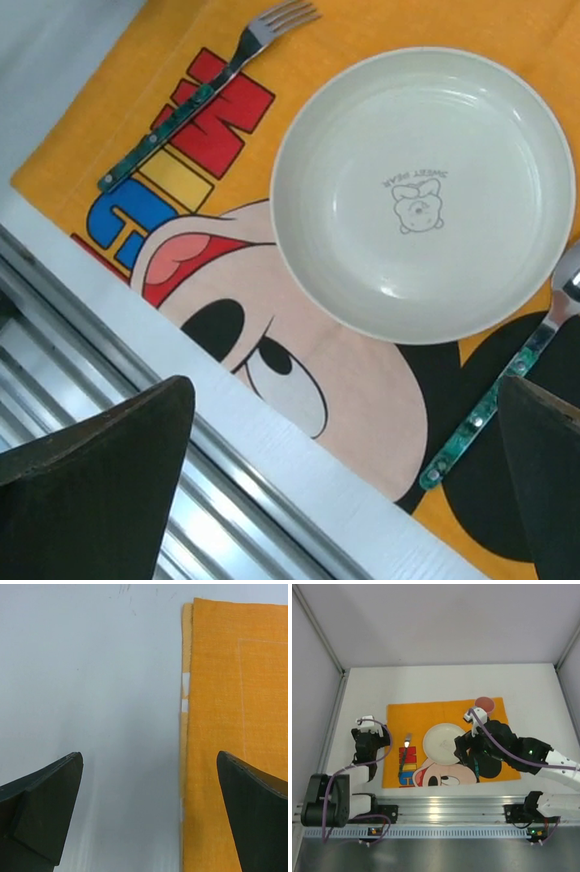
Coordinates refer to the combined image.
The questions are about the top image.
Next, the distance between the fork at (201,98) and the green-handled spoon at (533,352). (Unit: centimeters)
30.4
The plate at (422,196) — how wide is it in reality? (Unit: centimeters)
20.3
